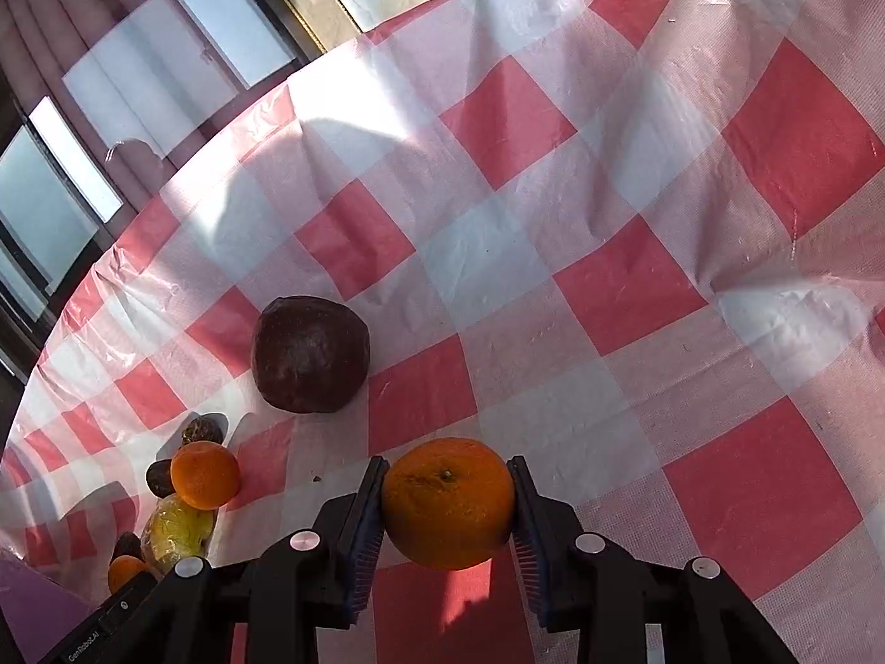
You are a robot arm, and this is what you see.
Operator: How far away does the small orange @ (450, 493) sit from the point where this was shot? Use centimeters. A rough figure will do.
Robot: 9
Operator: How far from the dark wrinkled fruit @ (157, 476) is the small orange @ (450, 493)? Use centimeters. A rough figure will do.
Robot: 25
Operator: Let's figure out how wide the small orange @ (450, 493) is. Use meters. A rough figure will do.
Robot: 0.03
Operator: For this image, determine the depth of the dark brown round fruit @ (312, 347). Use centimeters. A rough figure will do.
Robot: 18
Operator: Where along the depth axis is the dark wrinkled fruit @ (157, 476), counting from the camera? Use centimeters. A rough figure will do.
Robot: 22
